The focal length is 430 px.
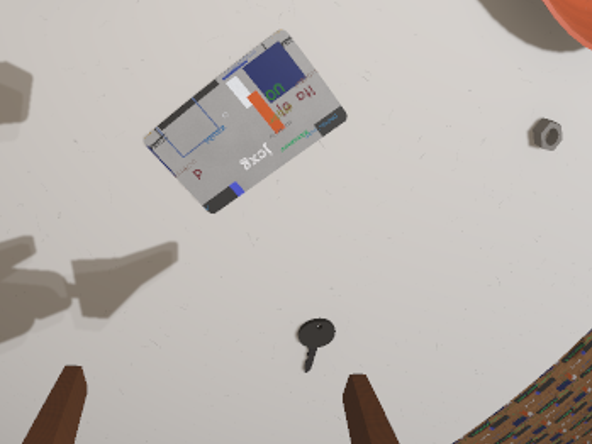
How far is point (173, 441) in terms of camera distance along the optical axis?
32.4 centimetres

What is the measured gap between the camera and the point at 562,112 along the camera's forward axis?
8.59 inches

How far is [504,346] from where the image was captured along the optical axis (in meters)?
0.313

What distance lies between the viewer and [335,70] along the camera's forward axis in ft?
0.631

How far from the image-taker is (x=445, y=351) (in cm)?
30.3

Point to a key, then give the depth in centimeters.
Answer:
[316, 338], 27.2 centimeters

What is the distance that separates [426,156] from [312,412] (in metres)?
0.216

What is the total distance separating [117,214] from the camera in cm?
21.3

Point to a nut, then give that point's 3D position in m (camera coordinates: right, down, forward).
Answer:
(550, 138), at (0.152, -0.048, 0.222)

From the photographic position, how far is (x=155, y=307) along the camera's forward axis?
0.812 feet

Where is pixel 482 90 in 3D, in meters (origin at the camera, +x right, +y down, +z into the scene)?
(0.100, -0.067, 0.206)

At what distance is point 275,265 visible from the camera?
242mm

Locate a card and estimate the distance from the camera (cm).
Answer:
(246, 122), 19.8 cm

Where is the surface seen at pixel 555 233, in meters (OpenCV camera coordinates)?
(0.180, 0.008, 0.262)
